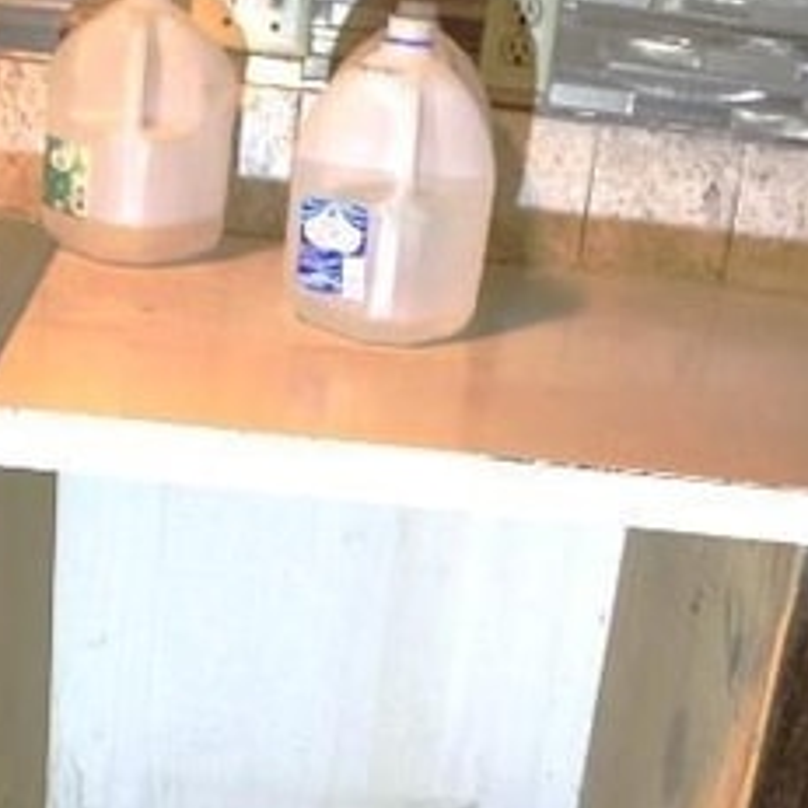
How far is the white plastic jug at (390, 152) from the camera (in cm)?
149.9
